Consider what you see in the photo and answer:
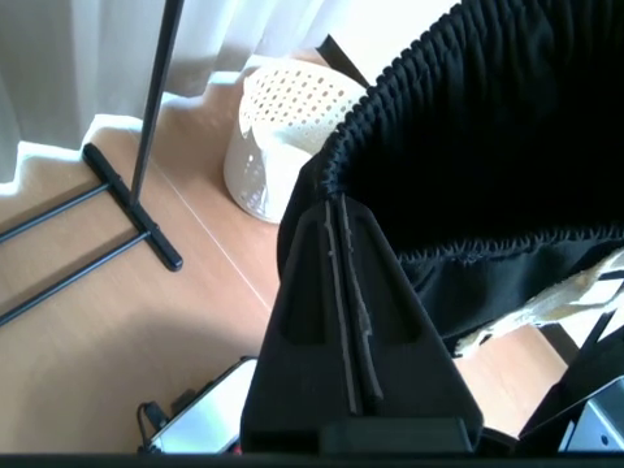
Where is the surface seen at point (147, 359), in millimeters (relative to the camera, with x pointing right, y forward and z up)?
(-377, 965, -288)

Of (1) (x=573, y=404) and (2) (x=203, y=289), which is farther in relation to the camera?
(2) (x=203, y=289)

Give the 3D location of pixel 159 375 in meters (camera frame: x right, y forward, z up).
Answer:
(-0.349, 0.964, -0.323)

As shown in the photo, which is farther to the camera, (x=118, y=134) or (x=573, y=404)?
(x=118, y=134)

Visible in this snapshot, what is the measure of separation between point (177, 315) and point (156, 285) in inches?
3.53

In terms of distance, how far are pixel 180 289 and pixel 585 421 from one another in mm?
920

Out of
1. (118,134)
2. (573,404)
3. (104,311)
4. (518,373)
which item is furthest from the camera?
(518,373)

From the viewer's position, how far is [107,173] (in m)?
1.06

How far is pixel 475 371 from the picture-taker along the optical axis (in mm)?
1388

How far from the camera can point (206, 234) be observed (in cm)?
113.9

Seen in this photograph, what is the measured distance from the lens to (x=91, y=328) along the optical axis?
37.11 inches

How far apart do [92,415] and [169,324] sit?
0.24 metres

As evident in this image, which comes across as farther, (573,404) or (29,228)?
(29,228)

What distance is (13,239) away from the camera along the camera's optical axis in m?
0.95

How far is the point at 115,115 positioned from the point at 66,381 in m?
0.67

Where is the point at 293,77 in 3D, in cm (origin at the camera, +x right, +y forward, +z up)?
(-5.0, 113.5, 41.9)

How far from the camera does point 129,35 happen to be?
2.895ft

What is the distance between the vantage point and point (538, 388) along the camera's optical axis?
148.2 cm

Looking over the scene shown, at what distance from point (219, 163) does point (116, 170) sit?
0.28 meters

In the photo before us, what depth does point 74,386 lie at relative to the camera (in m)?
0.89

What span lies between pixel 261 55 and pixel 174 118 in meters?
0.38

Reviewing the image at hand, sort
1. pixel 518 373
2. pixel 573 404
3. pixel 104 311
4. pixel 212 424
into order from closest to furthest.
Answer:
pixel 573 404 → pixel 212 424 → pixel 104 311 → pixel 518 373

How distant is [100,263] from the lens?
1.00 meters
